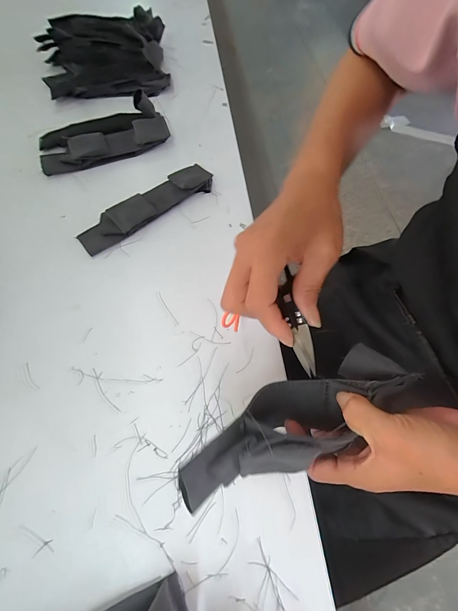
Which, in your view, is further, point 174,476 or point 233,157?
point 233,157

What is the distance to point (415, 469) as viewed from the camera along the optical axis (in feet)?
0.578

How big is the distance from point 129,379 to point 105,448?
0.217 ft

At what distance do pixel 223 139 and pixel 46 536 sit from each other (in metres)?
0.535

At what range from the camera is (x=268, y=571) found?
246 millimetres

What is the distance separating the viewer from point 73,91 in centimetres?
53.1

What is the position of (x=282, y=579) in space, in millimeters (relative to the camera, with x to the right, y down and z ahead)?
(44, 223, 244)

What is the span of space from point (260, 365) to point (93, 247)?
25.9cm

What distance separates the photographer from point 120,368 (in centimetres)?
32.2

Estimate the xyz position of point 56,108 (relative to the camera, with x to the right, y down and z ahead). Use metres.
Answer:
(-0.312, -0.357, 0.544)

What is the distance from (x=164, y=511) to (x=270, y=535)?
3.69 inches

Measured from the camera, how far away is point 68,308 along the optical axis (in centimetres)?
35.9

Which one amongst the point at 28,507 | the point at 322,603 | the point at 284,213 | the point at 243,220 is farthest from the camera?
the point at 243,220

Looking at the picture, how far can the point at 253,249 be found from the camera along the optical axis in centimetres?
19.1

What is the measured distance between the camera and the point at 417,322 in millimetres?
290

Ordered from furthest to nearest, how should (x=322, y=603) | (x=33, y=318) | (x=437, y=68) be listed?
(x=33, y=318), (x=322, y=603), (x=437, y=68)

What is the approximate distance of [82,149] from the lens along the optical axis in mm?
454

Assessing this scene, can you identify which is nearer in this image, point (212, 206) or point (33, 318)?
point (33, 318)

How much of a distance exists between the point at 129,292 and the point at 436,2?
356 millimetres

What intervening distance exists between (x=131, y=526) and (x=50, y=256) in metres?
0.326

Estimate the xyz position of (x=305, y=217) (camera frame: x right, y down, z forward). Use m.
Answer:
(0.049, -0.056, 0.192)

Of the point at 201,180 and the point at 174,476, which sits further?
the point at 201,180

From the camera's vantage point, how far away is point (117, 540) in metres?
0.256
